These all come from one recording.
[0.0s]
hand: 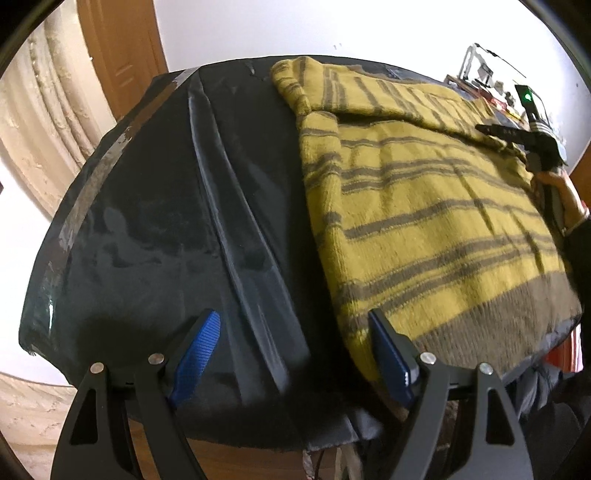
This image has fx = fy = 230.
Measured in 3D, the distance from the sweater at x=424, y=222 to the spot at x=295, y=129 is 17.5 cm.
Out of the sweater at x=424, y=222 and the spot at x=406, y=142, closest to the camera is the sweater at x=424, y=222.
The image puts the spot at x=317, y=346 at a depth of 13.4 cm.
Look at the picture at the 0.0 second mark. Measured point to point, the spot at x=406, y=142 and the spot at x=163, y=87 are 48.2 cm apart.
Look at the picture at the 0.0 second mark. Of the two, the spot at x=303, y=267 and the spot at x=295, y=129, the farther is the spot at x=295, y=129.
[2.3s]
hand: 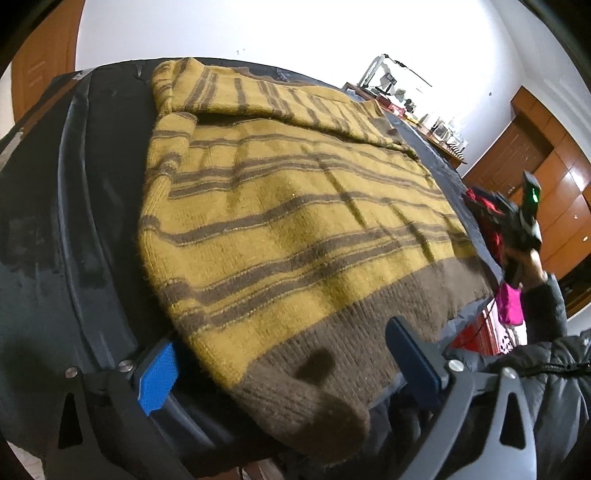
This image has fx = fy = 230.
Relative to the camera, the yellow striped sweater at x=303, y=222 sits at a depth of 17.6 cm.
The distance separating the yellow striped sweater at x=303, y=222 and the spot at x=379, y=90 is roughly 208.0 cm.
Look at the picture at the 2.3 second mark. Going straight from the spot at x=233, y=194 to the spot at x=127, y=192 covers 9.1 cm.
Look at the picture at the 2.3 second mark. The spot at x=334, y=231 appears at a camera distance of 17.9 cm.
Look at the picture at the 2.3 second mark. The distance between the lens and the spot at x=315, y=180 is 20.5 cm.
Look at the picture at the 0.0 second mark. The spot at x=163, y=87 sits 33.7 cm from the camera.
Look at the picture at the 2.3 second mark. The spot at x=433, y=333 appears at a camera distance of 17.3 cm.
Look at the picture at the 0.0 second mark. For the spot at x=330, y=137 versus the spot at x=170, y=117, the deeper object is the spot at x=170, y=117.
